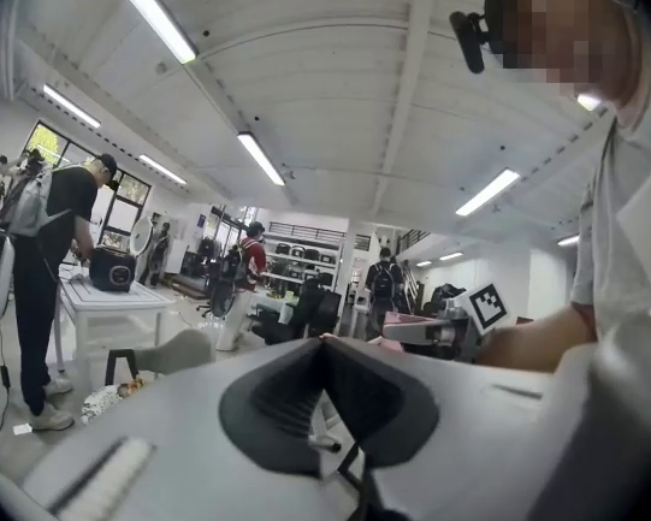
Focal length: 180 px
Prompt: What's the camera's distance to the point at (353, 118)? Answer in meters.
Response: 1.675m.

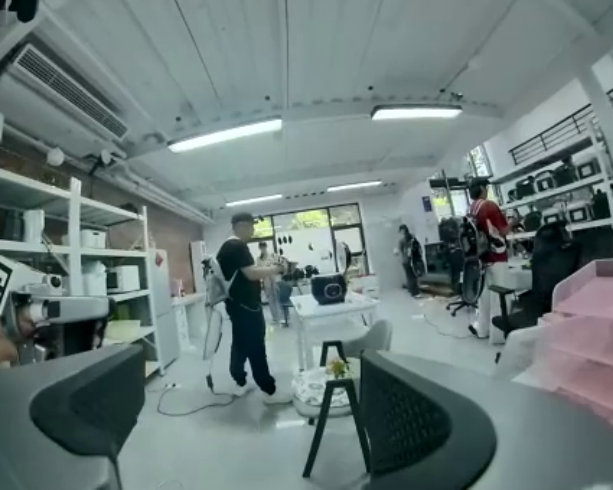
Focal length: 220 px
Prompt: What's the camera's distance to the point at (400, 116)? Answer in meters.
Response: 2.241m.

